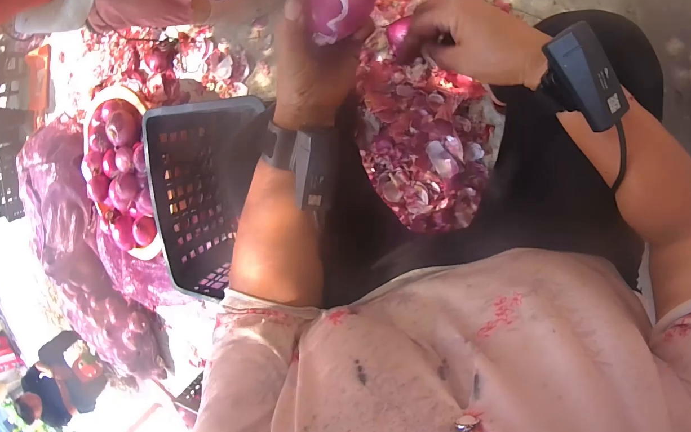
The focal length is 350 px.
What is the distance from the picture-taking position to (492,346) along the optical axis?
20.5cm

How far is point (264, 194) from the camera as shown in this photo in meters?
0.31

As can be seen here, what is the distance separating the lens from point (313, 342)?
270mm

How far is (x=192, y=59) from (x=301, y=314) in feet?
2.88

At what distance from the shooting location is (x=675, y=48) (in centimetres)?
36.9

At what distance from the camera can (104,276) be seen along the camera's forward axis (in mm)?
1438

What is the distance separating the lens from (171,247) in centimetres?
80.5

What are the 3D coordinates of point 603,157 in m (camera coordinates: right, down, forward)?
(0.200, -0.041, 0.213)

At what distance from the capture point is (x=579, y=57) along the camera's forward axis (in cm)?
15.4

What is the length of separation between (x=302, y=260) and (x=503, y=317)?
184mm

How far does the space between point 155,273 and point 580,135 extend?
1204mm

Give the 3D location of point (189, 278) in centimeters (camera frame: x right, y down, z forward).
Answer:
(-40.5, 17.0, 82.3)

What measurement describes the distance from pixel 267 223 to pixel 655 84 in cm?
38.8

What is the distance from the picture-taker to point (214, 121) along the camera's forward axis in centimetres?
93.0

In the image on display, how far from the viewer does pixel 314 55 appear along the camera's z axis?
9.93 inches

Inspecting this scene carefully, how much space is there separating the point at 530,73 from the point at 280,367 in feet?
1.00

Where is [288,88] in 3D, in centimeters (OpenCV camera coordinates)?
(-5.0, -10.3, 27.1)

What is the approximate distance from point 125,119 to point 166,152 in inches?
7.67
